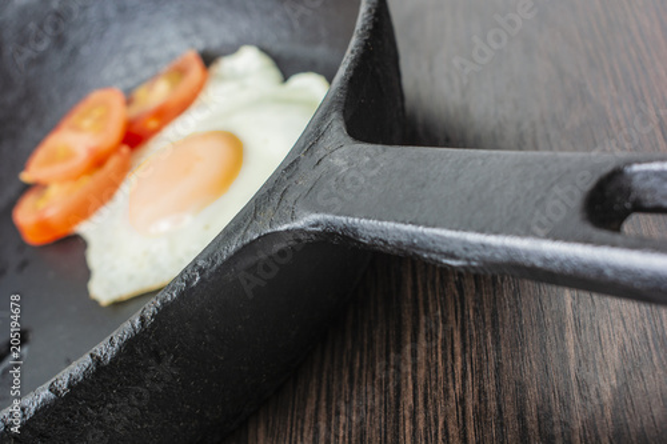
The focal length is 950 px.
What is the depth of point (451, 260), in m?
0.200
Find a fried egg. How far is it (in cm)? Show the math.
Pixel: (196, 175)
Edges: (90, 292), (300, 74)
Apparent span = sqrt((300 - 90)^2 + (292 - 74)^2) = 303 px
True span: about 10.0 cm
Depth = focal length * true span / apparent span = 950 * 10.0 / 303 = 31.4 cm
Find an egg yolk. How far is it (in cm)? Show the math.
Pixel: (183, 180)
Edges: (130, 222), (238, 138)
Apparent span = sqrt((238 - 130)^2 + (222 - 138)^2) = 137 px
True span: about 4.5 cm
Depth = focal length * true span / apparent span = 950 * 4.5 / 137 = 31.2 cm
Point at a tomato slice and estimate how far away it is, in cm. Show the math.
Pixel: (68, 200)
Edges: (19, 231), (130, 163)
Apparent span = sqrt((130 - 19)^2 + (231 - 163)^2) = 130 px
True span: about 4.6 cm
Depth = focal length * true span / apparent span = 950 * 4.6 / 130 = 33.6 cm
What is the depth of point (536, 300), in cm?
25.0
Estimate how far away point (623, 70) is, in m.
0.287
